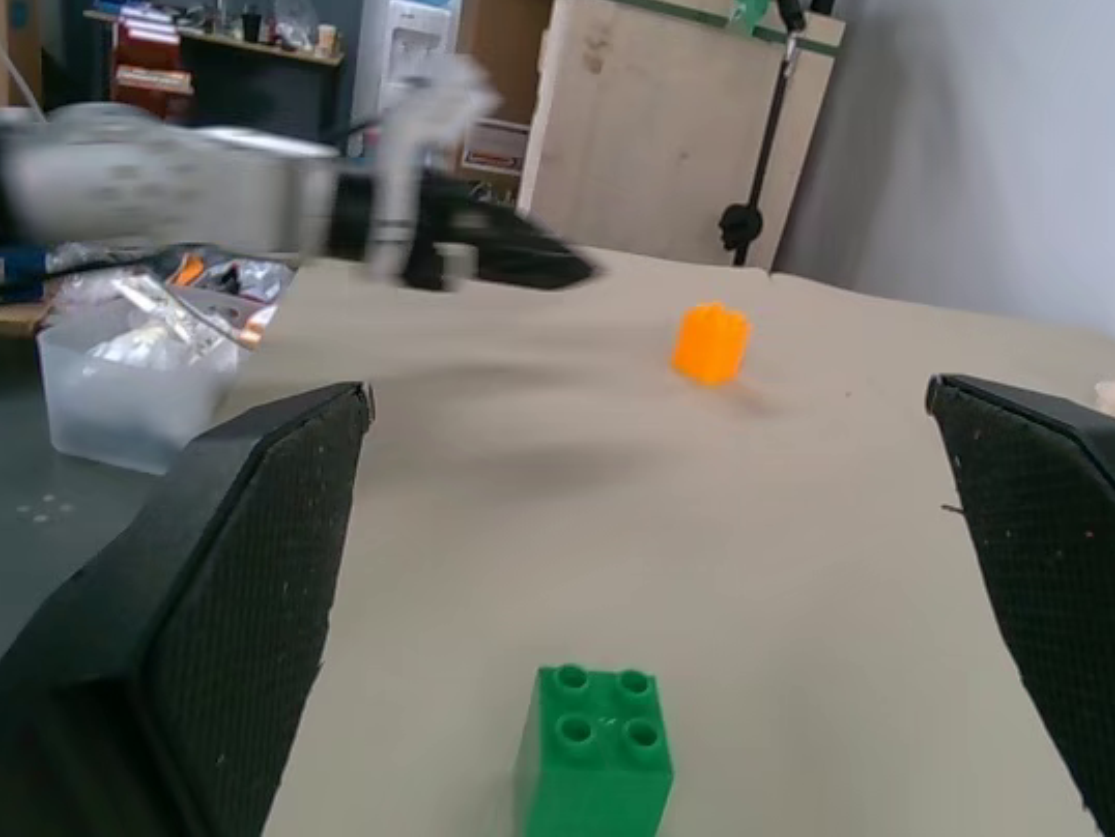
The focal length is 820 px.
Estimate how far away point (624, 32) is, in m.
1.139
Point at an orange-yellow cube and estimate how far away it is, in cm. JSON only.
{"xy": [716, 334], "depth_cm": 50.0}
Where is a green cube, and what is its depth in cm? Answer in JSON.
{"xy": [595, 775], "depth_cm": 18.2}
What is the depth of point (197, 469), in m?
0.073
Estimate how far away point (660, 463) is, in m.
0.397
